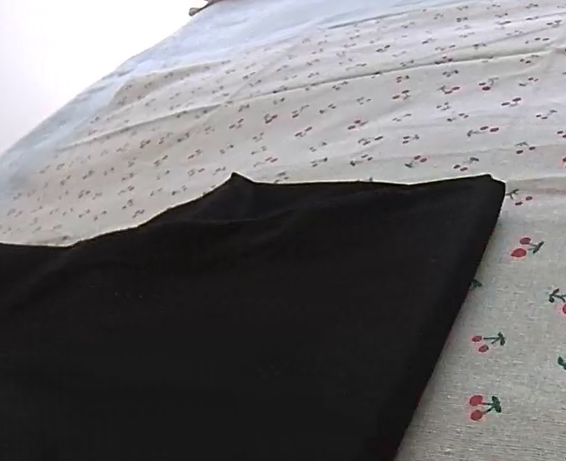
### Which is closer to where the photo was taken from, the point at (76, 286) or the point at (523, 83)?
the point at (76, 286)

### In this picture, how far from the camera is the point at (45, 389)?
0.250 m

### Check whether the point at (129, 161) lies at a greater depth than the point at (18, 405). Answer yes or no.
yes

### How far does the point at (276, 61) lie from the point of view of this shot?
0.666 m

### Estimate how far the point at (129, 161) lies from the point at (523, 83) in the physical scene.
0.370 m

